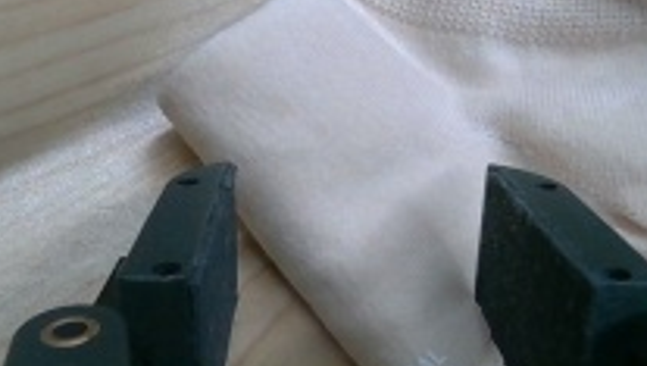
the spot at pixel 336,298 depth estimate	10 centimetres
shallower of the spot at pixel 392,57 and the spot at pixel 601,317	the spot at pixel 601,317
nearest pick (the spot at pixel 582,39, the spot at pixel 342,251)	the spot at pixel 342,251
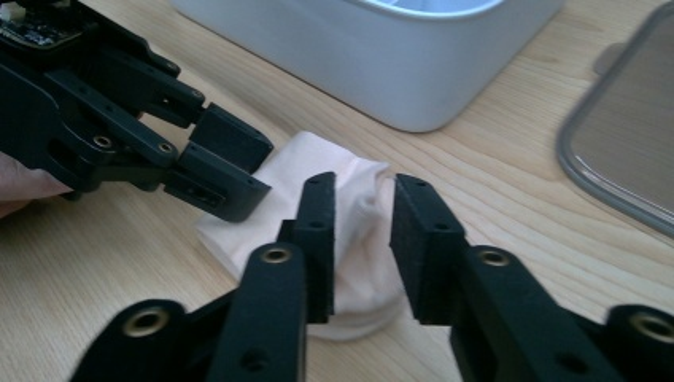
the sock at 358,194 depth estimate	13 centimetres
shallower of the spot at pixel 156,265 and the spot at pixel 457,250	the spot at pixel 457,250
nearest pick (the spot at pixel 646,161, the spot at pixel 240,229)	the spot at pixel 240,229
